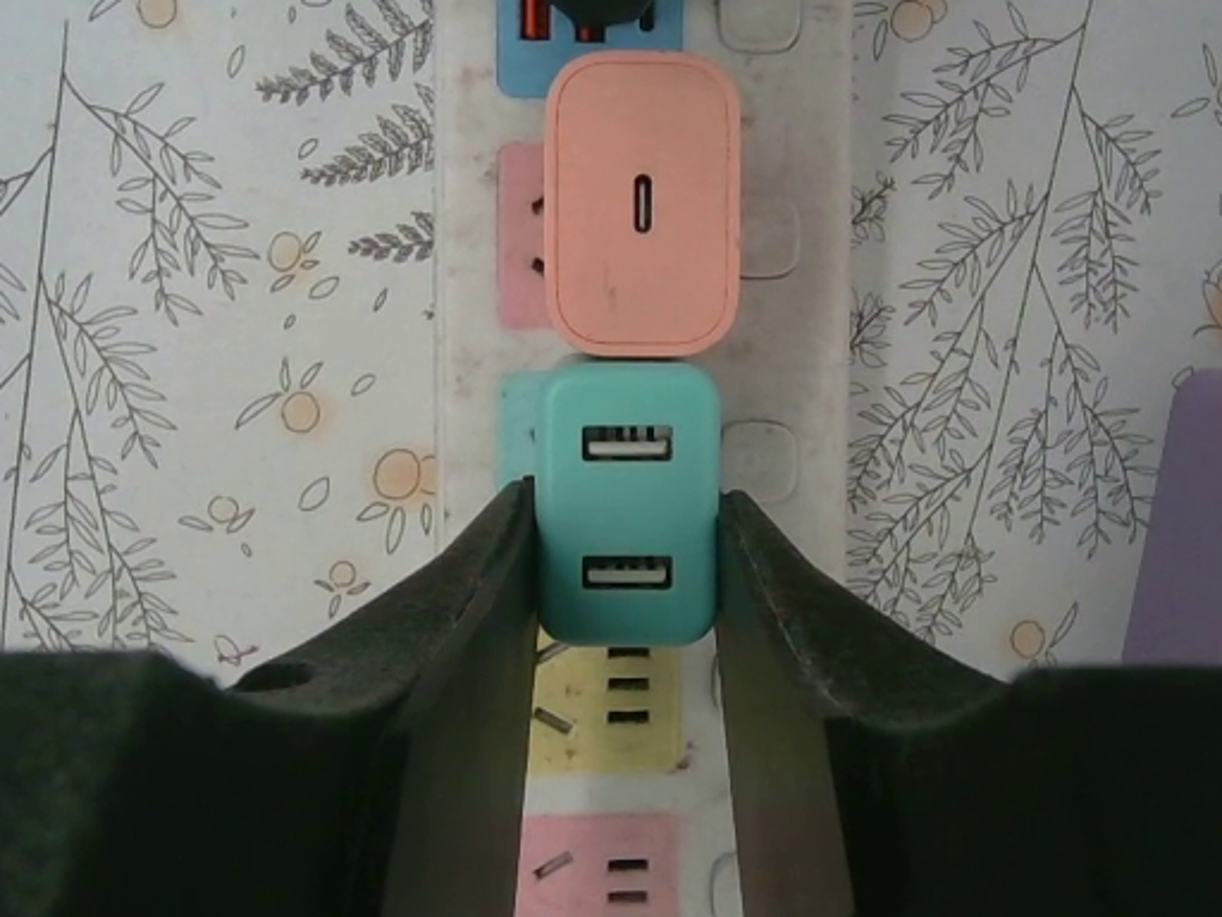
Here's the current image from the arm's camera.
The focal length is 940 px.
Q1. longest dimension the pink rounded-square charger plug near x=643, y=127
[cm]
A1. 4.2 cm

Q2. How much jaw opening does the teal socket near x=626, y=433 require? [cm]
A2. 2.5 cm

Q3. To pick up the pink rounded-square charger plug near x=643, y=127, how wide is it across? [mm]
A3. 27 mm

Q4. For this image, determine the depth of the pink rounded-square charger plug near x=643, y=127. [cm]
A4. 13.0 cm

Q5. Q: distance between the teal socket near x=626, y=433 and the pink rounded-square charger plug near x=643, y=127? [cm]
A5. 4.2 cm

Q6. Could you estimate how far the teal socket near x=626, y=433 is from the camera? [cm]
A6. 13.1 cm

